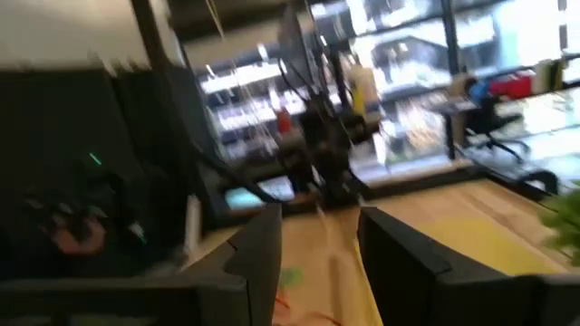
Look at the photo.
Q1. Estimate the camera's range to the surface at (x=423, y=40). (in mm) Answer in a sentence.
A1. From the viewpoint of this photo, the surface at (x=423, y=40) is 3258 mm away.

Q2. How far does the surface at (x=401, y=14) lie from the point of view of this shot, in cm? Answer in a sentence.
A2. The surface at (x=401, y=14) is at a depth of 325.9 cm.

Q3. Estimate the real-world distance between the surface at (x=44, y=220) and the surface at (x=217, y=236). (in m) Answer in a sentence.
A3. Between the surface at (x=44, y=220) and the surface at (x=217, y=236), the distance is 0.351 m.

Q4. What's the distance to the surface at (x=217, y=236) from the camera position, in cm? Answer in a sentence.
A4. Relative to the camera, the surface at (x=217, y=236) sits at a depth of 74.2 cm.

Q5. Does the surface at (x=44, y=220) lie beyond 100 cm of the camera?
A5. No

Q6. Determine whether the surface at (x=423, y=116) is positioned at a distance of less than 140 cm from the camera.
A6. No

